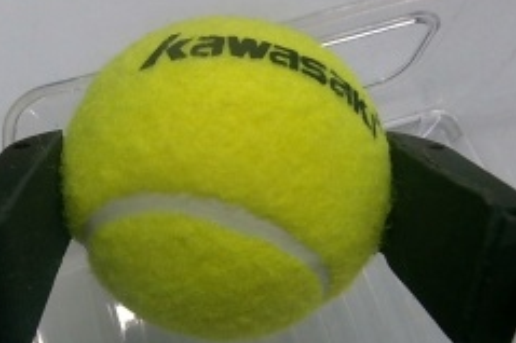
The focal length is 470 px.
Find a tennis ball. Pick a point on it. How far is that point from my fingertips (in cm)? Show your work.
Where the fingertips would meet: at (212, 184), depth ~ 10.8 cm
Tennis ball: at (225, 156), depth ~ 8.1 cm
Forward = object depth - fingertip depth = 8.1 - 10.8 = -2.7 cm
Right of the fingertips ~ 0.1 cm
Down from the fingertips ~ -0.4 cm
Straight-line distance = sqrt(forward**2 + right**2 + down**2) = sqrt((-2.7)**2 + 0.1**2 + (-0.4)**2) = 2.7 cm
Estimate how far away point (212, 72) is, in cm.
8.5
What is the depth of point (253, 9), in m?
0.21
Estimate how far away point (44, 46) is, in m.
0.22
